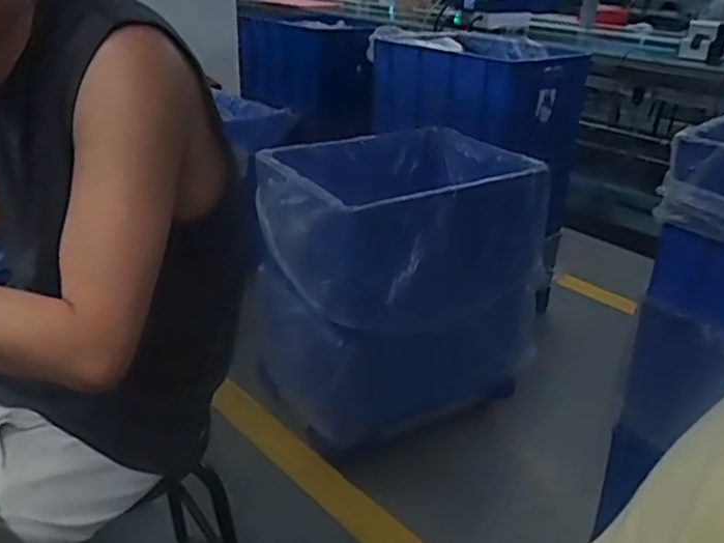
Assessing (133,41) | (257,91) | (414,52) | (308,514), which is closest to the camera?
(133,41)

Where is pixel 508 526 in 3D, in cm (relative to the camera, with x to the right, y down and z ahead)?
(32.7, 57.0, 149.6)

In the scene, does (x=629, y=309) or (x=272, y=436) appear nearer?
(x=272, y=436)

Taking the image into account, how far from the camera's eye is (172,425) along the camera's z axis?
869 millimetres

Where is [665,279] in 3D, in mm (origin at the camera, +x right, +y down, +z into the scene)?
(503, 13, 1099)

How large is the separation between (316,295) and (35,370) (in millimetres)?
712

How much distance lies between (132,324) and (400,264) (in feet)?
2.28

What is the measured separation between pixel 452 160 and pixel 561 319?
2.572ft

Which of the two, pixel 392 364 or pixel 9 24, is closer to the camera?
pixel 9 24

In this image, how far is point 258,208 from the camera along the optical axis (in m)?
1.46

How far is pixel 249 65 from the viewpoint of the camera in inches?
98.23

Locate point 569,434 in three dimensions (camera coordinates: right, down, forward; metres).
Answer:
(0.482, 0.380, 1.552)

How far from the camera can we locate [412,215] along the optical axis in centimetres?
125.7

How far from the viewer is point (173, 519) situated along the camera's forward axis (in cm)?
131.7

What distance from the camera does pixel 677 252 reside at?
106.5cm

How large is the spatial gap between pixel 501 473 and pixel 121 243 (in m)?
1.14

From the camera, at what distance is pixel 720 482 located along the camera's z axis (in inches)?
8.50

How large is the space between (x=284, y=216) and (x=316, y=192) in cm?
10.6

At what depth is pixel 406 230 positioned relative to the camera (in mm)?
1266

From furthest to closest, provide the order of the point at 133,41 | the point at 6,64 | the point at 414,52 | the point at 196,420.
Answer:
the point at 414,52 > the point at 196,420 > the point at 6,64 > the point at 133,41

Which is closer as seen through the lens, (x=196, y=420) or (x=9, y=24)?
(x=9, y=24)

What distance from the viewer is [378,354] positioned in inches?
58.40

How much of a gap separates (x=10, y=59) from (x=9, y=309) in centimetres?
25.8
